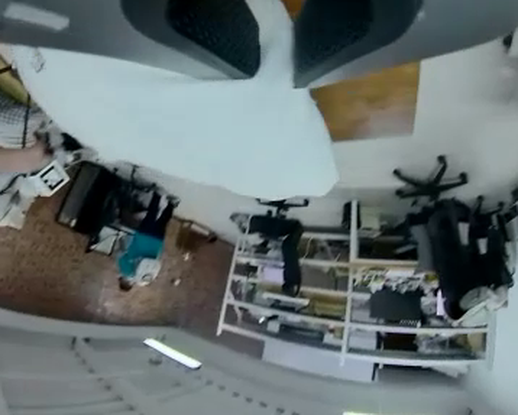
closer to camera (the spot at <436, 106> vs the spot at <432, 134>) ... The spot at <436, 106>.
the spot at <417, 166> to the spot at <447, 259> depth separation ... 11.4 inches.
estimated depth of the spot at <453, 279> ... 36.2 inches.
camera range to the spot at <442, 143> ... 39.3 inches.
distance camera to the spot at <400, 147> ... 46.0 inches.
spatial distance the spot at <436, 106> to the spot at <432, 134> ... 8.3 inches.
